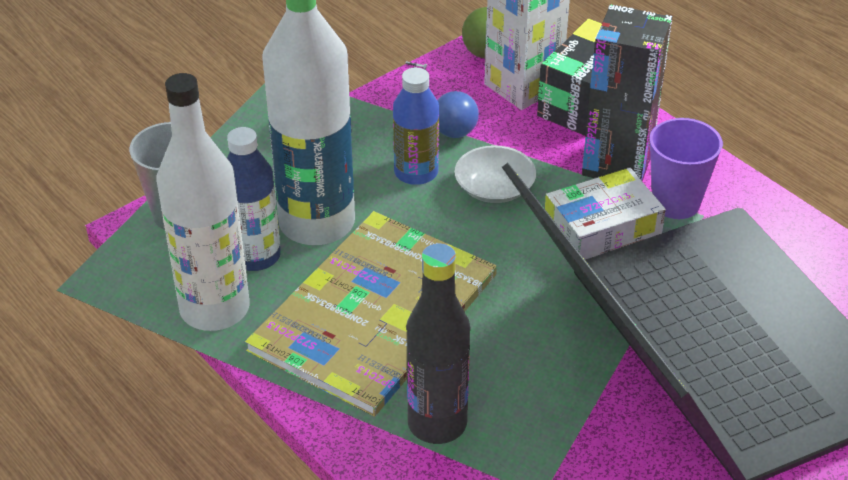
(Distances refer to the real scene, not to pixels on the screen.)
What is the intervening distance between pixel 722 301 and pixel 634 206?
14.8 centimetres

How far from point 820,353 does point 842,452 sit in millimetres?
119

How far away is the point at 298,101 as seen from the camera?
1.46m

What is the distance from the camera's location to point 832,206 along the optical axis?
2.68 m

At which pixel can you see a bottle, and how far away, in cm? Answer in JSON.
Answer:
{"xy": [416, 129], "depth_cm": 161.6}

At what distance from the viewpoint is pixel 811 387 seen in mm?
1432

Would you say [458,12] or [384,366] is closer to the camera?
[384,366]

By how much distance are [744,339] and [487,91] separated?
507 millimetres

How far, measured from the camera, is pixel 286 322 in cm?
149.4

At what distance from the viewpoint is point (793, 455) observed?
137.0cm

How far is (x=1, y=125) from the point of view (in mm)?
2862

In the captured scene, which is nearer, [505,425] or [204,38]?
[505,425]

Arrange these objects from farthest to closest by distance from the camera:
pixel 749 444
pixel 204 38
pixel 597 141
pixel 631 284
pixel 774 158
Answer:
pixel 204 38, pixel 774 158, pixel 597 141, pixel 631 284, pixel 749 444

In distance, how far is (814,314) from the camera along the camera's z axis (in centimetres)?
150.5

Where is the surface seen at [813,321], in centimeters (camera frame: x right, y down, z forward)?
(41.2, 8.6, 149.8)

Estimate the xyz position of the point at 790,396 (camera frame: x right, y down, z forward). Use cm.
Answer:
(36.8, 15.7, 142.4)

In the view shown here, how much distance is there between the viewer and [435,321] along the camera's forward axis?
1.29m

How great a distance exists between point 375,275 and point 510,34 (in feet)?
1.23
